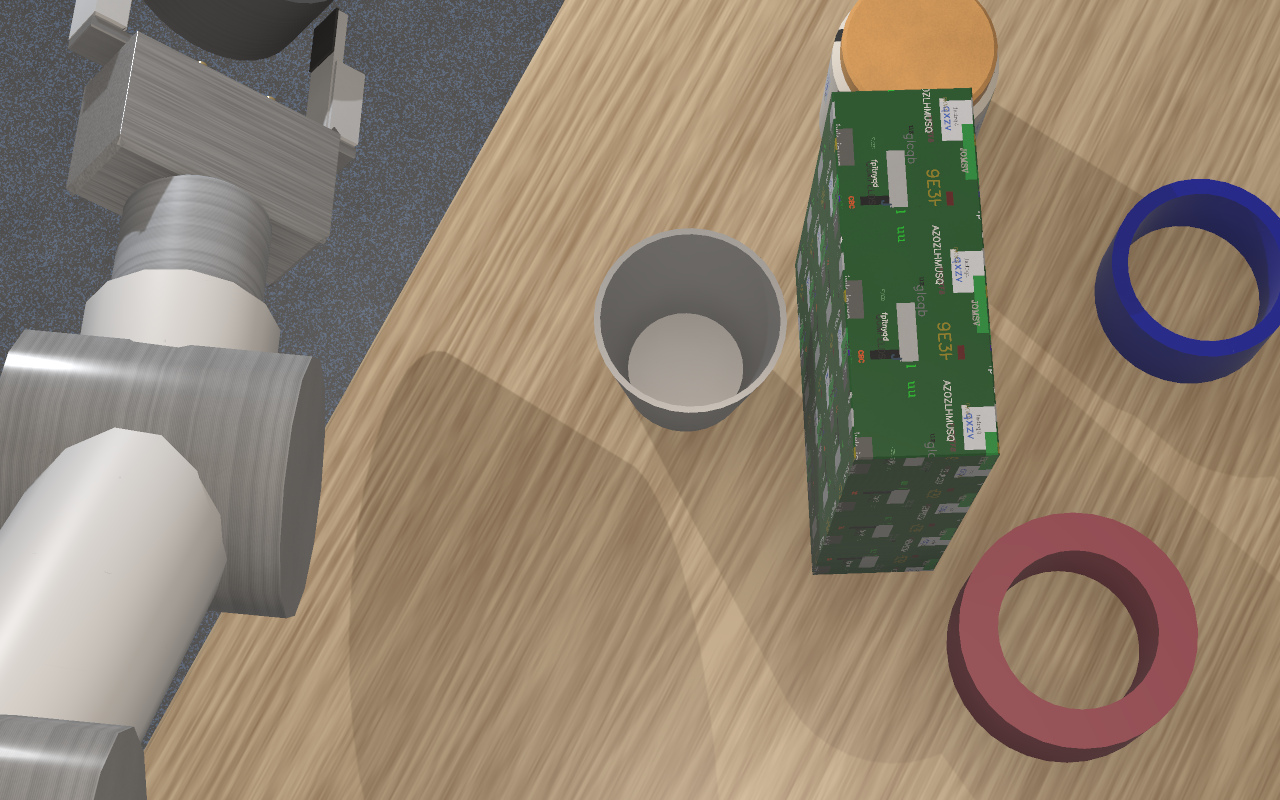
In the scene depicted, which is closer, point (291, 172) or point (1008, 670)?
point (291, 172)

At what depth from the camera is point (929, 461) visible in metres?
1.076

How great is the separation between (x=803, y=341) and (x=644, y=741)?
0.694 ft

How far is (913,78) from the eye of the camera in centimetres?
124.7

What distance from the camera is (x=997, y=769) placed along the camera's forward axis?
1265mm

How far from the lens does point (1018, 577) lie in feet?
4.153

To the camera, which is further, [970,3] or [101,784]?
[970,3]

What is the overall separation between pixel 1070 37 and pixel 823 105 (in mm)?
146

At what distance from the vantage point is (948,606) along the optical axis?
1.287 m

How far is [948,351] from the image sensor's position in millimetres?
1081

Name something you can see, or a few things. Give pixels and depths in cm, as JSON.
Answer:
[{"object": "cup", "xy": [689, 326], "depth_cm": 132.0}]

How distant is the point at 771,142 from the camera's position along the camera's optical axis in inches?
53.19

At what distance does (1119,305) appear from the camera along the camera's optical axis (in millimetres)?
1284

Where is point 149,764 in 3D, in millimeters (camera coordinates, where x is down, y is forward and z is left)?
(175, 1262, 236)

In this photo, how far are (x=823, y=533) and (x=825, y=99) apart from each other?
9.08 inches

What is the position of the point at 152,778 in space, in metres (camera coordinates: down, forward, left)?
(0.182, 1.260, 0.234)

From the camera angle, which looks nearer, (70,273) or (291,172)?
(291,172)

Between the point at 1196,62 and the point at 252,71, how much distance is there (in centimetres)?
109.6
